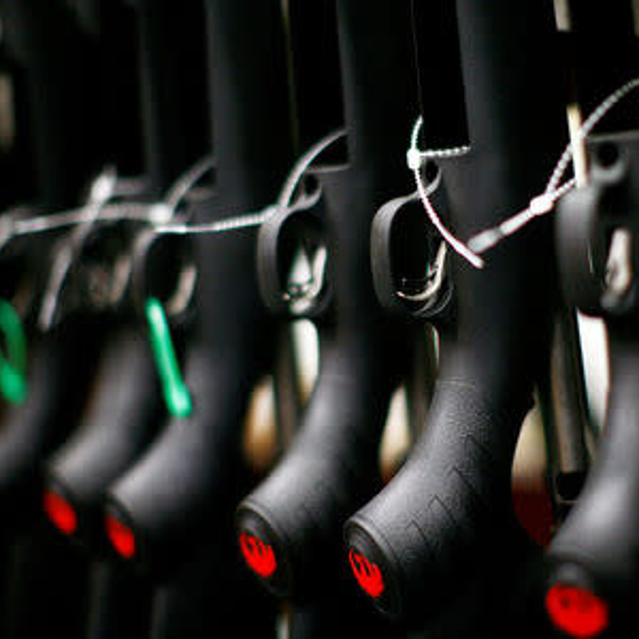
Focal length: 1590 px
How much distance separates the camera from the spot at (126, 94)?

122.8 centimetres

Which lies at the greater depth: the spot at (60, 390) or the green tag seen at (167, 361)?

the spot at (60, 390)

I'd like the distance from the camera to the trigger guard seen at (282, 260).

97.9 centimetres

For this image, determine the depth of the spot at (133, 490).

105.5 centimetres

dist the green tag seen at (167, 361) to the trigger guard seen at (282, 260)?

14.5 centimetres

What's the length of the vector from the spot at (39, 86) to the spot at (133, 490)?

34.0 centimetres

